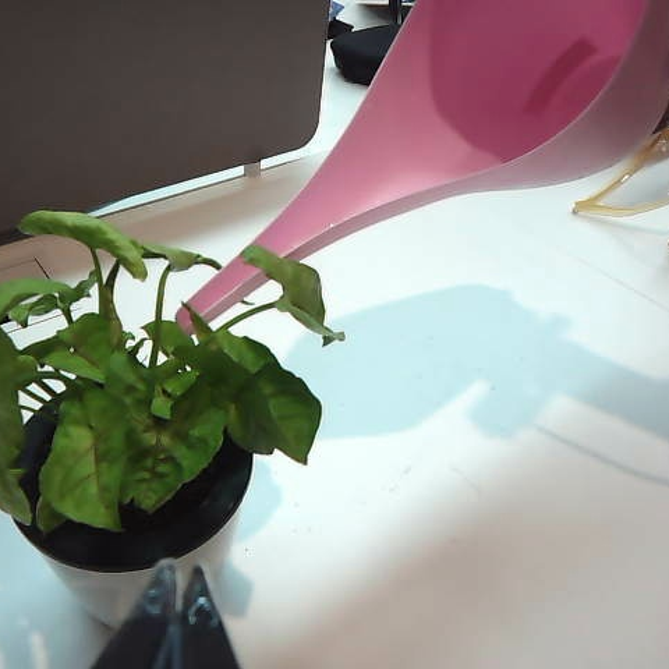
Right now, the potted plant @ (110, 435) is 16.4 cm from the gripper tips.
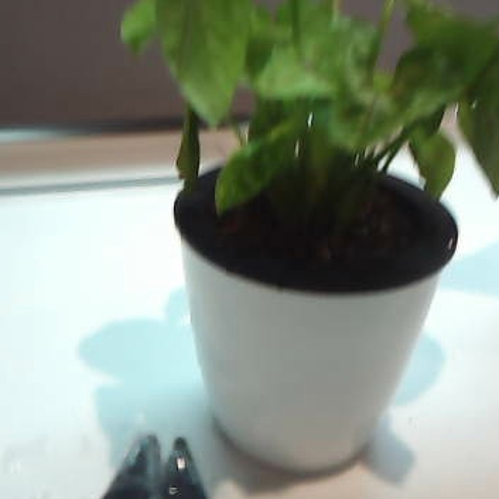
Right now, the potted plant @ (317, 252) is 19.2 cm from the gripper tips.
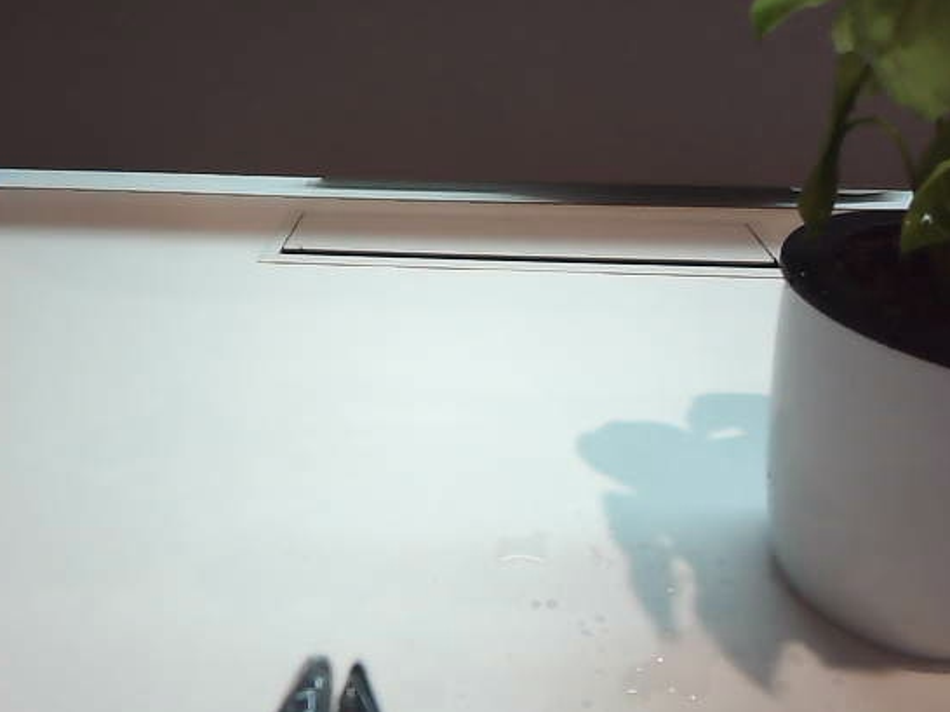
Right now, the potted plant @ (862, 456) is 21.0 cm from the gripper tips.
